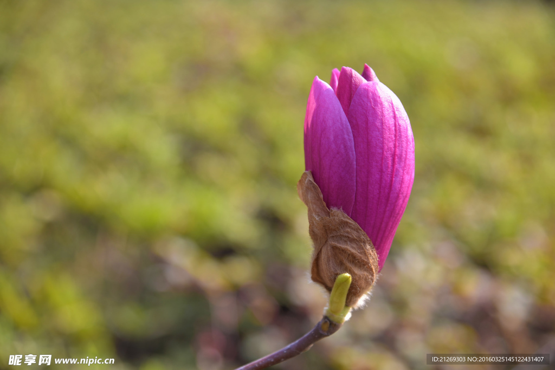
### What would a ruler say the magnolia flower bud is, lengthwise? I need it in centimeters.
~6.3 centimetres

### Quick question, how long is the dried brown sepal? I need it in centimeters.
~3.6 centimetres

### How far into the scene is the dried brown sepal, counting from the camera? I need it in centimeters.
~14.8 centimetres

